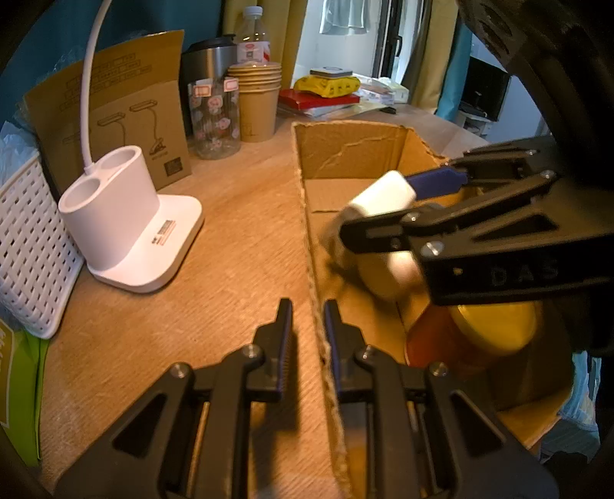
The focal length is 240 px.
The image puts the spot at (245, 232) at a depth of nineteen centimetres.
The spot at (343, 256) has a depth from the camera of fourteen centimetres.
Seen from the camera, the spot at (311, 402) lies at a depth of eleven centimetres.
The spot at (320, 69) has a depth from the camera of thirty-seven centimetres.
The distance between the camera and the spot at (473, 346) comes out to seven centimetres.
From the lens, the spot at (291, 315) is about eleven centimetres away.
